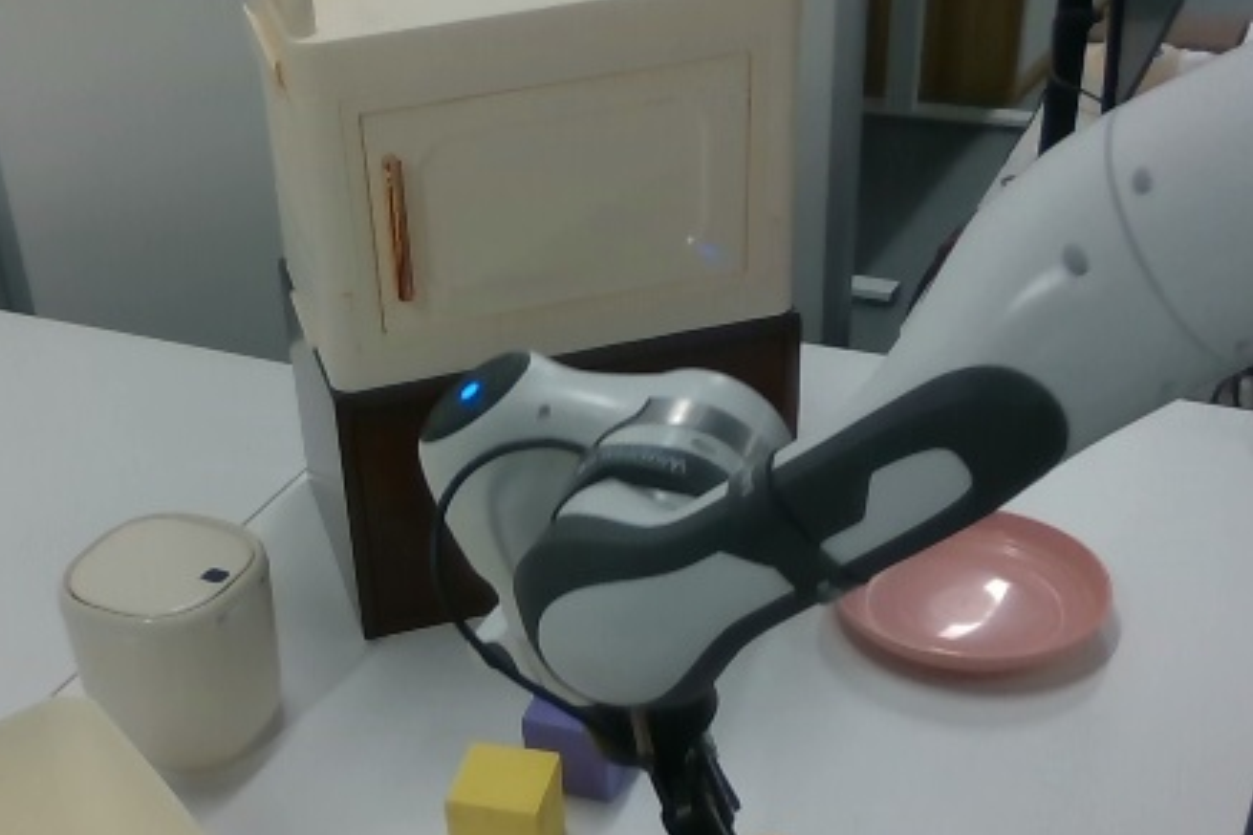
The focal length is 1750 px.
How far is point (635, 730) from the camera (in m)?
0.93
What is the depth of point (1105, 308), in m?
0.64
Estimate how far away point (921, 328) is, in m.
0.68
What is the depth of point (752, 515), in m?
0.70
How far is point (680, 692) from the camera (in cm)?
76.8
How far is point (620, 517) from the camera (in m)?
0.76
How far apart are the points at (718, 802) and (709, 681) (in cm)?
21.0
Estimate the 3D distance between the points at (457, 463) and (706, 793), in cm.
24.7
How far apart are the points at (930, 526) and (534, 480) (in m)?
0.22
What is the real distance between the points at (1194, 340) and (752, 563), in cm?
18.5
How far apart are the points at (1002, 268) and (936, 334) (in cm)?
3.4
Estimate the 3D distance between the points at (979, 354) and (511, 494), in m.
0.26
